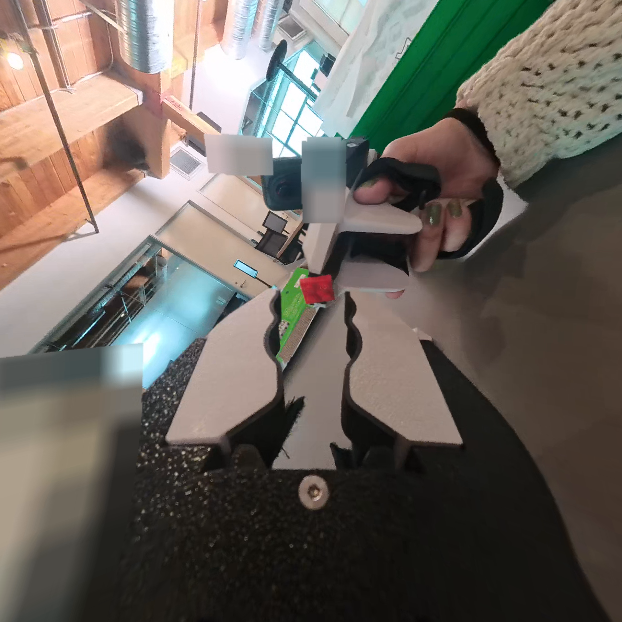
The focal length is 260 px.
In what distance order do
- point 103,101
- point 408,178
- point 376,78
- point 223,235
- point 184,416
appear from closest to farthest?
point 184,416 → point 408,178 → point 376,78 → point 103,101 → point 223,235

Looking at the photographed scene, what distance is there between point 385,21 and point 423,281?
42.4 centimetres

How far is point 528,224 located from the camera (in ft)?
0.598

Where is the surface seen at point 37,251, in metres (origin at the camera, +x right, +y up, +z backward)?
(-3.324, 0.719, -3.175)

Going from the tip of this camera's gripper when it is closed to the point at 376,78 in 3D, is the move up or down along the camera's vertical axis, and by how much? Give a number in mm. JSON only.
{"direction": "up", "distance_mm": 372}

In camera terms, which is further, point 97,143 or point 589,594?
point 97,143

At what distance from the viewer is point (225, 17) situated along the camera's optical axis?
4.237 metres

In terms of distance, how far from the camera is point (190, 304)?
397.8 cm

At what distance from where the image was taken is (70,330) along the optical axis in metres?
3.306

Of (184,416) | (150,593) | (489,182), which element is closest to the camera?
(150,593)

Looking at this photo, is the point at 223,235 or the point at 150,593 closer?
the point at 150,593

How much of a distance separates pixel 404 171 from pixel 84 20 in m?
4.295

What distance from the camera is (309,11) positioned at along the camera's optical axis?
16.104 ft

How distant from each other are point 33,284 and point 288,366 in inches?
166.69

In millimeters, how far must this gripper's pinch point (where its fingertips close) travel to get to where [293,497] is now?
105

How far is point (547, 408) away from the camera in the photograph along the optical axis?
0.380 feet

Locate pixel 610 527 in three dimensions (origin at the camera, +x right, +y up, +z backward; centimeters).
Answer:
(9.7, -7.0, -8.5)

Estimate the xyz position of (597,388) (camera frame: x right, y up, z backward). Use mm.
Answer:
(116, -31, -106)

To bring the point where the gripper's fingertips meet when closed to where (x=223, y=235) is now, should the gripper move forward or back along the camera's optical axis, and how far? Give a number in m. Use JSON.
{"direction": "forward", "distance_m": 4.448}

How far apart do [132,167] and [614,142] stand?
538.5 centimetres

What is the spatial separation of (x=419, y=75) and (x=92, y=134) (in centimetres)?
463.0

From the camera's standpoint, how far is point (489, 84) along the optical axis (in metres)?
0.171

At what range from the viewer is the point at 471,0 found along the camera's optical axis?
29.2 cm

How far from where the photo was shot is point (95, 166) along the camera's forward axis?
3.704m

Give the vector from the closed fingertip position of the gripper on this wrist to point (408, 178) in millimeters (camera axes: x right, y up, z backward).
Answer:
(55, 66, -5)

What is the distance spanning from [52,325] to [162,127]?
9.533 ft

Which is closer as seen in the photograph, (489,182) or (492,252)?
(489,182)
